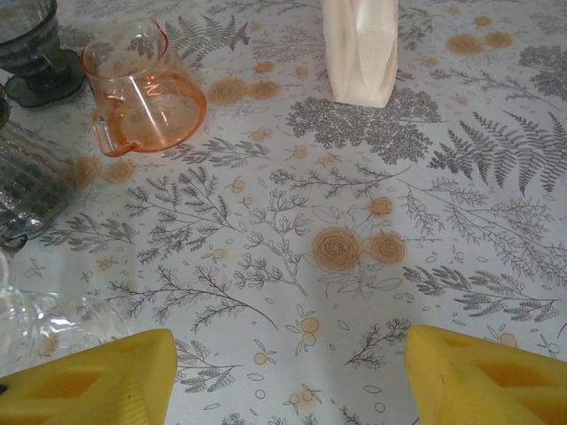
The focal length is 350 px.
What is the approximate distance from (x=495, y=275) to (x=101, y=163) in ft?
1.209

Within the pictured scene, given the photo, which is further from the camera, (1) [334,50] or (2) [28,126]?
(2) [28,126]

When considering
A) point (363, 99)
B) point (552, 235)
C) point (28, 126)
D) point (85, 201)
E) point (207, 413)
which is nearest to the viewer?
point (207, 413)

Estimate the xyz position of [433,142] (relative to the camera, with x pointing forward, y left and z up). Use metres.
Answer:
(0.332, -0.142, 0.067)

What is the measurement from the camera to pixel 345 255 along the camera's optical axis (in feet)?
0.920

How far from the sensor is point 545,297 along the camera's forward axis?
0.833ft

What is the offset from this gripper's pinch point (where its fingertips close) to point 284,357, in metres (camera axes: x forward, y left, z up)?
(0.151, 0.002, -0.067)

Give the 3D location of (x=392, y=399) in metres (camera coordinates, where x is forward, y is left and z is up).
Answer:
(0.227, -0.070, -0.124)

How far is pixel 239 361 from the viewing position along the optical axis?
24.5 cm

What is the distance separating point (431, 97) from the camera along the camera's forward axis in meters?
0.362

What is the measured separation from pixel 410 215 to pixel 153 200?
230 mm

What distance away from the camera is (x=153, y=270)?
28.3cm

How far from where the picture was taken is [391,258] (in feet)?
0.906

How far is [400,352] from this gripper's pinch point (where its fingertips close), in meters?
0.179

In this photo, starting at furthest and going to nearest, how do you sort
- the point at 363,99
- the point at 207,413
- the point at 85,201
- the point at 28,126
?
1. the point at 28,126
2. the point at 363,99
3. the point at 85,201
4. the point at 207,413

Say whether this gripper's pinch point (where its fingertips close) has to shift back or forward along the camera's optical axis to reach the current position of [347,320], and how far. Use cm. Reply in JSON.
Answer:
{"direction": "forward", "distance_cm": 16.1}

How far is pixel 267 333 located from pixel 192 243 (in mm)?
99

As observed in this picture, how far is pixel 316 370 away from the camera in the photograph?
0.239 m

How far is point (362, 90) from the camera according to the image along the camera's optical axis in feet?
1.130

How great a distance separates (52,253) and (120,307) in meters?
0.086

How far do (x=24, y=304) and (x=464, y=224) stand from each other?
366 mm

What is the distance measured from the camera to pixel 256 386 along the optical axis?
23.6cm

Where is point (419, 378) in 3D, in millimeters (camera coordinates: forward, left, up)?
(87, -34, -42)

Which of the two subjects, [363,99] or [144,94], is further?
[363,99]

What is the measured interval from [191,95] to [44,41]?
0.482ft

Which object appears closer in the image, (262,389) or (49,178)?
(262,389)

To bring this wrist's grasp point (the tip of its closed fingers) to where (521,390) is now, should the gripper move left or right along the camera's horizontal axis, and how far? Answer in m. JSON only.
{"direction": "right", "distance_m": 0.040}
